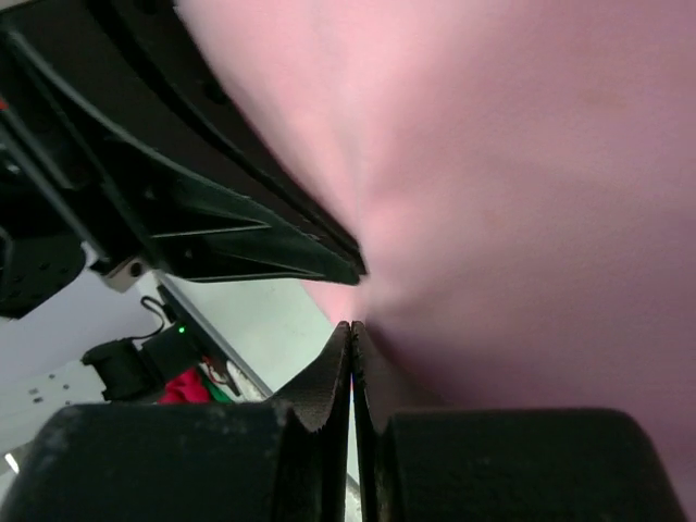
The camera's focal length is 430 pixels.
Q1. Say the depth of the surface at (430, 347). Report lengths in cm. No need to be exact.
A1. 15 centimeters from the camera.

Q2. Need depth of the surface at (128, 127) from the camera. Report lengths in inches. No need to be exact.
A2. Close to 5 inches.

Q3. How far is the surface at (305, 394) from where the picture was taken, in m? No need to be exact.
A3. The depth is 0.08 meters.

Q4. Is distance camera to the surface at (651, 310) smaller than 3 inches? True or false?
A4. False.

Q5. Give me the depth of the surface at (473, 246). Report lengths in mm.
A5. That's 116 millimeters.

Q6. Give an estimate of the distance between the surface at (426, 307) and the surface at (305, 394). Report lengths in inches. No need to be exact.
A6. I get 3 inches.

